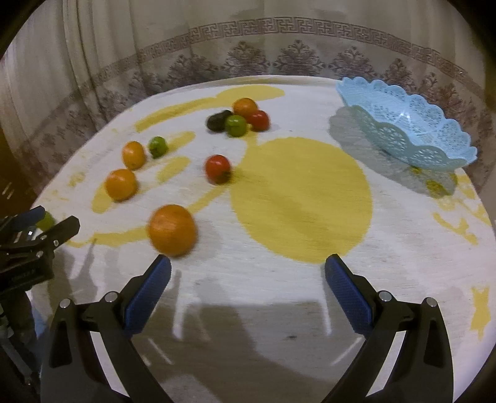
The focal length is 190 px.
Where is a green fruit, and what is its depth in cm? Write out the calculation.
Location: (236, 126)
Edge pixels: (225, 126), (247, 126)
Apparent span = 247 - 225 = 22 px
Actual span ≈ 2.8 cm
Depth = focal length × actual span / apparent span = 190 × 2.8 / 22 = 24.2 cm
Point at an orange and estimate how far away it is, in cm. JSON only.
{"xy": [121, 183], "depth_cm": 17.5}
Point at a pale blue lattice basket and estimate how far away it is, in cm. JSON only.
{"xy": [383, 109], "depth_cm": 22.2}
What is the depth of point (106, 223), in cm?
16.9
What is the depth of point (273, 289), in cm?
11.2
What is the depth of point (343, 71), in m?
0.387
